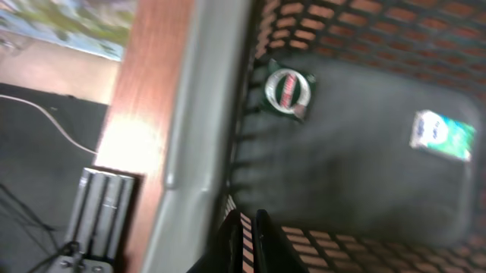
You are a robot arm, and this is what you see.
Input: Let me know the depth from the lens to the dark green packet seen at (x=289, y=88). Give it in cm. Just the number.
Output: 30.5
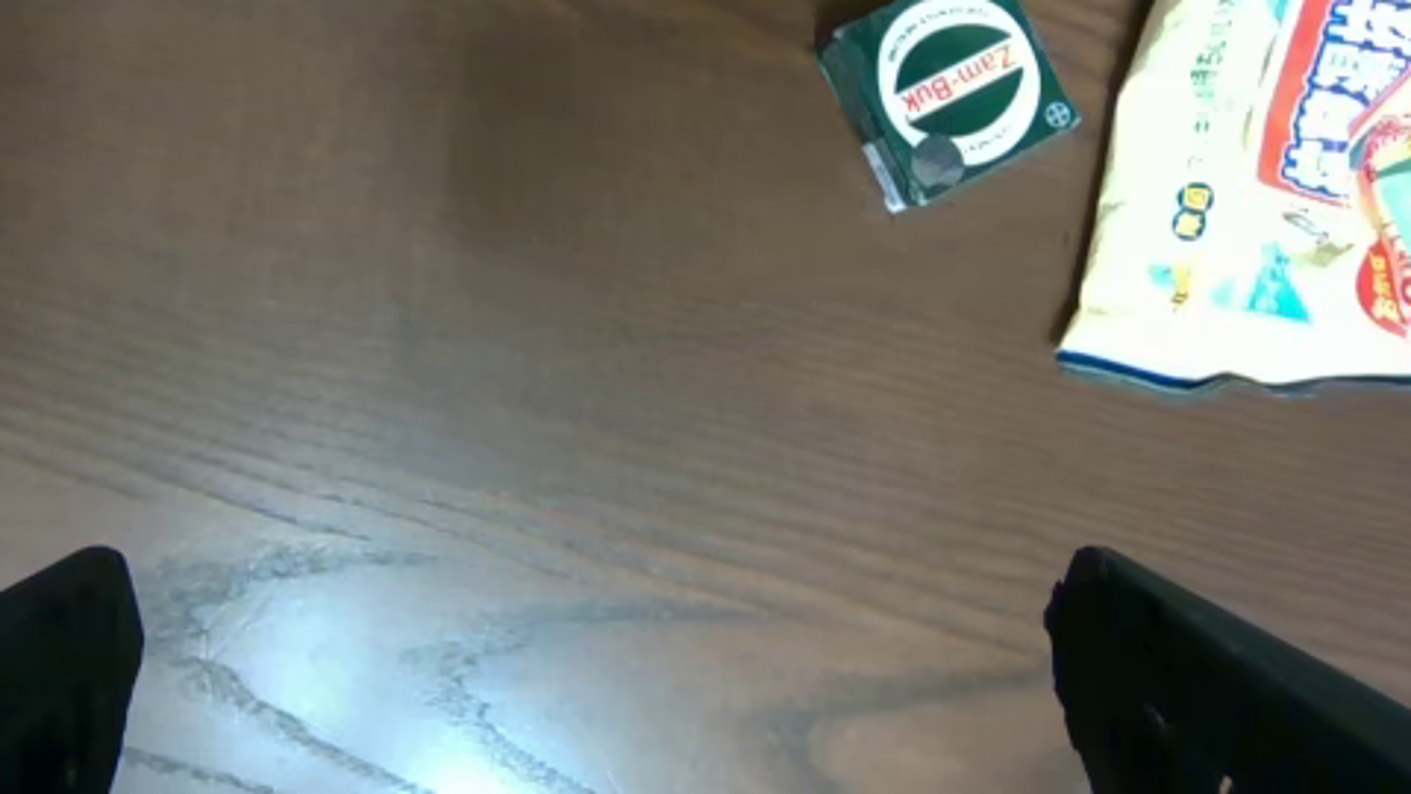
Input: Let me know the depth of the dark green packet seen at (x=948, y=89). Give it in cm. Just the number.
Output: 30.2
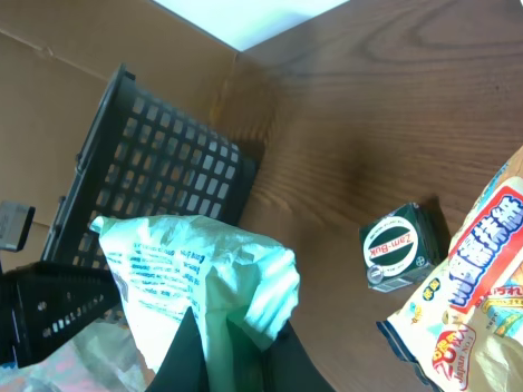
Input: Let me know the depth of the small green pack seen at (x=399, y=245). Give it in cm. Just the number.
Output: 31.1
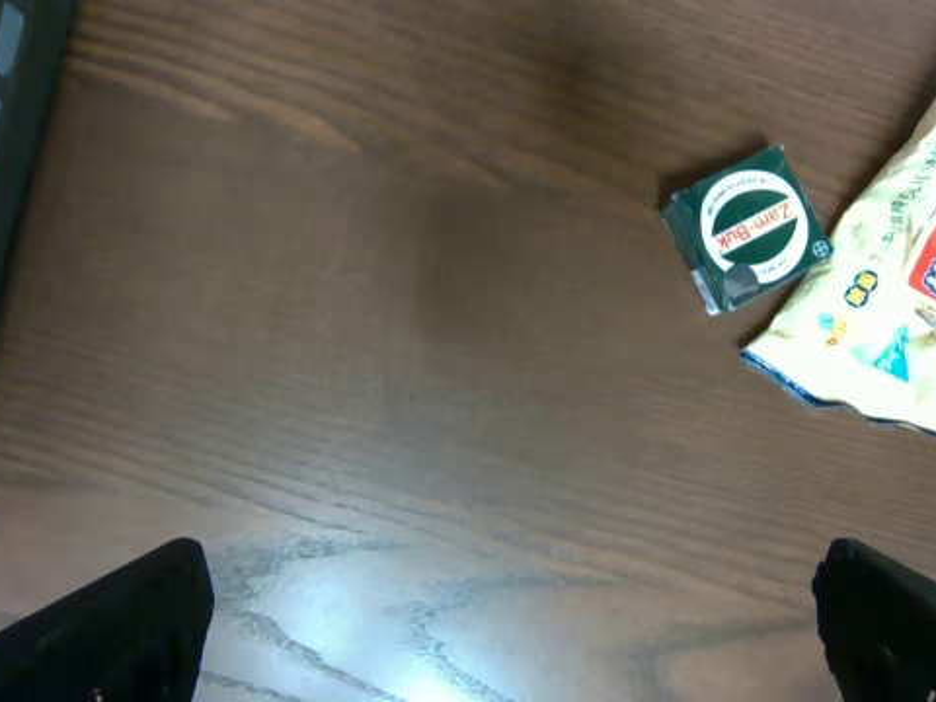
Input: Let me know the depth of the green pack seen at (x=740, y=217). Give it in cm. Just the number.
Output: 30.4
